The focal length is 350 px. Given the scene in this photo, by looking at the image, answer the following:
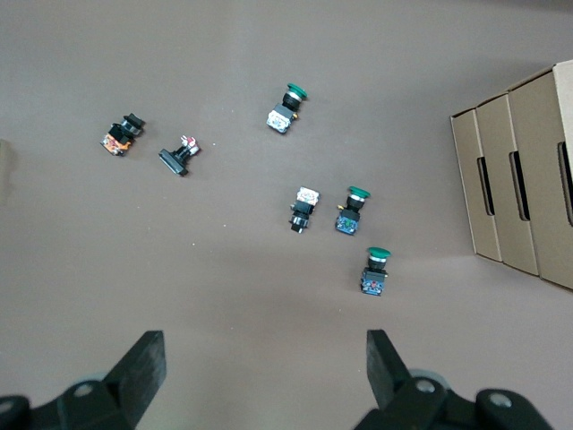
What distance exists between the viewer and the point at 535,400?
0.605m

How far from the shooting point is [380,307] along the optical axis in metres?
0.612

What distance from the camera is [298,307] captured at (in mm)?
622

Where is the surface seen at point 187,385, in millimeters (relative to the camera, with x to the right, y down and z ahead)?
(-191, 319, 649)

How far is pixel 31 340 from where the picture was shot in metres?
0.664

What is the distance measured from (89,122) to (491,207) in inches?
27.06

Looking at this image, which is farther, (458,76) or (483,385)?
(483,385)

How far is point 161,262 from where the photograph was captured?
633mm

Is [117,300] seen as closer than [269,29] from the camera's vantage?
No

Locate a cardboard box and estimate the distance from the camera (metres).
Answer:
(529,180), 0.408 metres

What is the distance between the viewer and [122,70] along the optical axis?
0.610 m

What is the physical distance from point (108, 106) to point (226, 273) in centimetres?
36.7

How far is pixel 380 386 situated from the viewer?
0.417ft

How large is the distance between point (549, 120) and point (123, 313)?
709 mm

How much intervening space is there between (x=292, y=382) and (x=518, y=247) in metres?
0.436

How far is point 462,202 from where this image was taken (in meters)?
0.588

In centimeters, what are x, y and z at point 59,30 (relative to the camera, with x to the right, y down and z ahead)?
(-40.9, -33.1, 61.2)
